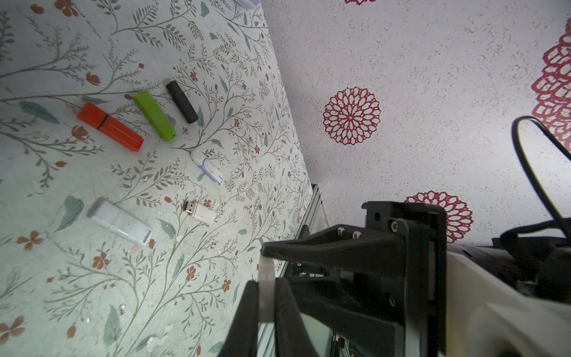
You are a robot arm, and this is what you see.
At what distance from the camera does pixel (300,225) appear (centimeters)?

57.0 cm

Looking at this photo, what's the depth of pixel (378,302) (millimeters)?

118 mm

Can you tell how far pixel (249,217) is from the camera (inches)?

14.5 in

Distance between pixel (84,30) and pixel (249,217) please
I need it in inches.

11.8 in

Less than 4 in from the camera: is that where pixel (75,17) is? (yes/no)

No

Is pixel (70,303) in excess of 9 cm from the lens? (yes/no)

Yes

